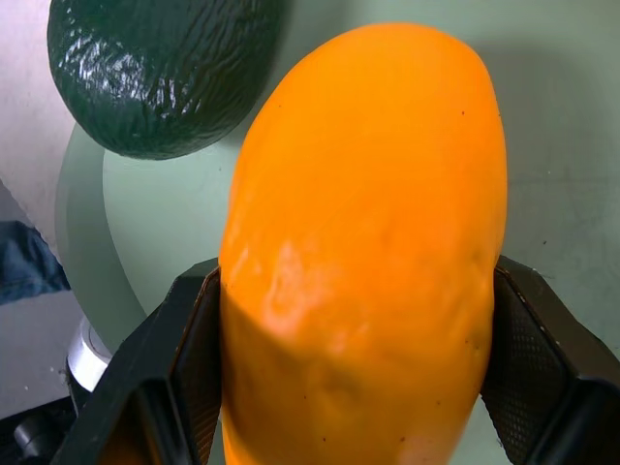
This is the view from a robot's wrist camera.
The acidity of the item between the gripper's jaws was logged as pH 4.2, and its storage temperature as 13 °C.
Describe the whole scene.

A black gripper holds a smooth, bright orange, mango-shaped object over a pale green dish or tray. A shiny dark green rounded object sits at the upper left. Beyond the rim there is a greyish surface with a bit of dark blue material at the left edge.

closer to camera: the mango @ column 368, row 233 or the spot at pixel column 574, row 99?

The mango @ column 368, row 233

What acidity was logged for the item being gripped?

Its acidity was logged as pH 4.2.

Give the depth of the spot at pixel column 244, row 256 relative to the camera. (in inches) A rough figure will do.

~3 in

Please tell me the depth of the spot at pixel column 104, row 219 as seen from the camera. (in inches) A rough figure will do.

~7 in

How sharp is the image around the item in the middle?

Fairly soft, slightly blurry

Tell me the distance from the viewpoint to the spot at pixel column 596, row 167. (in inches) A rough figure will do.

~4 in

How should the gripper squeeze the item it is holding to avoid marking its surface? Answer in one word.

Gently

